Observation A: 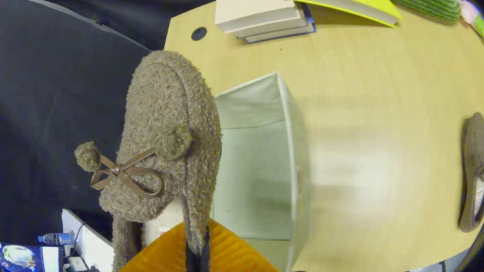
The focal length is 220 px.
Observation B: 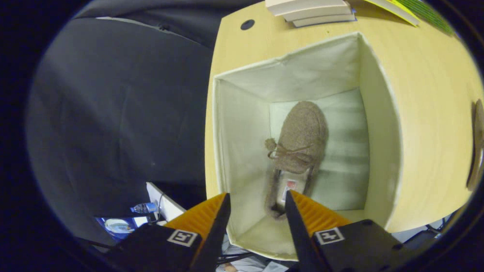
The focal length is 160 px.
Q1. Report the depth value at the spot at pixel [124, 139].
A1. 680 mm.

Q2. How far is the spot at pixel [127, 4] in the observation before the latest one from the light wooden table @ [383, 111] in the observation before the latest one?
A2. 887 mm.

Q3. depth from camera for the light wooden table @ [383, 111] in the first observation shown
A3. 331 mm.

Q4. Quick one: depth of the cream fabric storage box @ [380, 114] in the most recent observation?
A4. 119 mm.

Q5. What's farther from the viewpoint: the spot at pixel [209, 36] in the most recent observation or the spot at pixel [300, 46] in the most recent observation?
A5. The spot at pixel [209, 36] in the most recent observation.

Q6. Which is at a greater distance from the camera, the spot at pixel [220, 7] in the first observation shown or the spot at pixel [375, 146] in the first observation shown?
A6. The spot at pixel [220, 7] in the first observation shown.

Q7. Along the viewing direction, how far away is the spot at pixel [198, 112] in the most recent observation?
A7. 974 mm.

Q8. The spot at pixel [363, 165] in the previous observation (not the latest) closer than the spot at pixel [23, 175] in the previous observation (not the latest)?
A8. Yes.

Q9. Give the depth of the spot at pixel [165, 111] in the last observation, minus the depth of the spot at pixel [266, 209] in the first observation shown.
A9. 445 mm.

